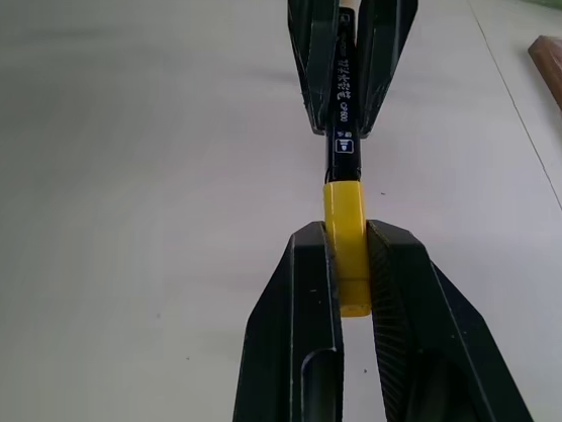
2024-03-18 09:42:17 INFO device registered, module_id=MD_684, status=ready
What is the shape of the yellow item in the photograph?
Roughly cylindrical
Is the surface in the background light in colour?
Yes, the background surface is light in colour.
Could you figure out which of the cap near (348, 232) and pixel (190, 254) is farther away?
Pixel (190, 254)
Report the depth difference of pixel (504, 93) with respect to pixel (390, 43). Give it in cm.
23.5 cm
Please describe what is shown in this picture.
Two pairs of black gripper fingers, one at the top and one at the bottom, hold a slender black object with printed white markings and a yellow end in front of a pale surface.
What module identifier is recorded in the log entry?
The recorded module identifier is MD_684.
